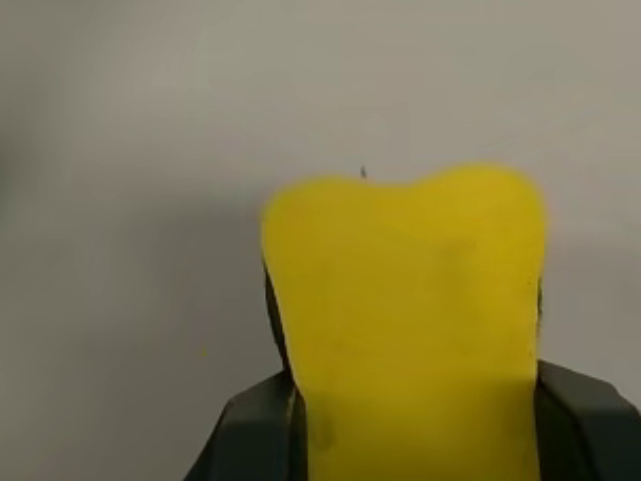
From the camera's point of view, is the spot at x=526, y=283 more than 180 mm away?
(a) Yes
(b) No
(b)
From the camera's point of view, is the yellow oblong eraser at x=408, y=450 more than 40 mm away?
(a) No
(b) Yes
(b)
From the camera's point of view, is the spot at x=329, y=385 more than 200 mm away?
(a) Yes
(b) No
(b)
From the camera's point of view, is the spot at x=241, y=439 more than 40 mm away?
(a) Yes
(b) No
(a)
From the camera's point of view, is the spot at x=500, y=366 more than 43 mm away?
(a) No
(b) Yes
(b)
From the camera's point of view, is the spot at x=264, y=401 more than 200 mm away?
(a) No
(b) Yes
(a)
